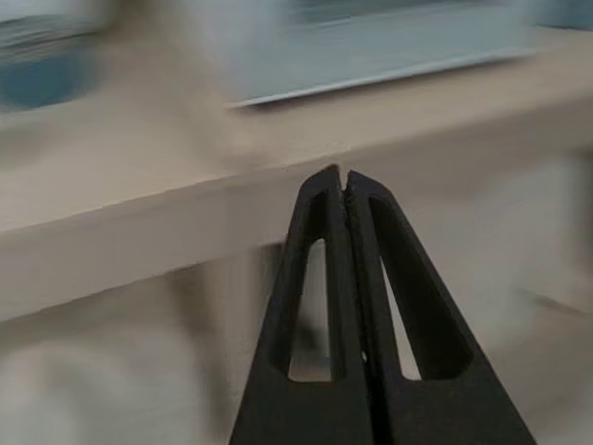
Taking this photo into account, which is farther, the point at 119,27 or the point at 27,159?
the point at 119,27

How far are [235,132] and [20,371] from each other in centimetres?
41.9

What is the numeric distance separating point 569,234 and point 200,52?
706 millimetres

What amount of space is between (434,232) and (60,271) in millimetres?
541

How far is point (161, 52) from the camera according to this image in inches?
28.35

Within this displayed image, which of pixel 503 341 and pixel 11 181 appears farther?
pixel 503 341

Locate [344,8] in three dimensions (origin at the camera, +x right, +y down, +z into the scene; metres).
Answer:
(0.048, -0.209, 0.611)

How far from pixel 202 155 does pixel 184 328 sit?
13.65 inches

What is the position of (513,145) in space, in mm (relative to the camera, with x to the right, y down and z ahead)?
(245, -87, 710)

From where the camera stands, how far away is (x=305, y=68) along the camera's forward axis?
62.9 cm

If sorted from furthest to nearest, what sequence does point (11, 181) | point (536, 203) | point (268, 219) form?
point (536, 203) → point (268, 219) → point (11, 181)

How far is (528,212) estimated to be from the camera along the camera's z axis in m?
0.980

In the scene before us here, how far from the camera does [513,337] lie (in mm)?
1065

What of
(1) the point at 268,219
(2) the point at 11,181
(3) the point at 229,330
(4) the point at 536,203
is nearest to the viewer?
(2) the point at 11,181

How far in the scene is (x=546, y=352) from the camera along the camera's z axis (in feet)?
3.680

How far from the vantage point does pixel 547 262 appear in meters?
1.057

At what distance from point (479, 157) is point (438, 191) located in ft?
0.190

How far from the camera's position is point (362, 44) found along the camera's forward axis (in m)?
0.642

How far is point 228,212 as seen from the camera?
0.593 metres

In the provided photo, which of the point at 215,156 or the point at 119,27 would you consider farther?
the point at 119,27

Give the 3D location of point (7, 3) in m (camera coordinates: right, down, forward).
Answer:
(-0.315, -0.239, 0.679)

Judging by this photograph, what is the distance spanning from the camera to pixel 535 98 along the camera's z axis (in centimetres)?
69.5

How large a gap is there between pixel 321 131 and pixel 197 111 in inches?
5.05
